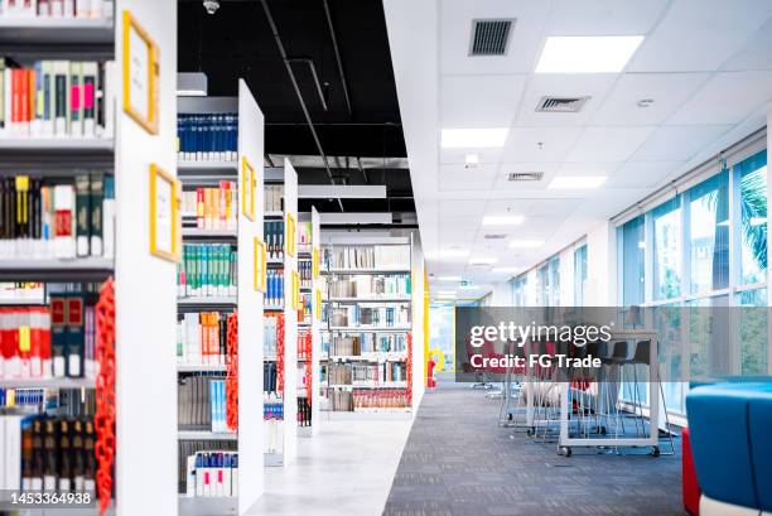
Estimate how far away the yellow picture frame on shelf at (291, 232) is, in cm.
753.5
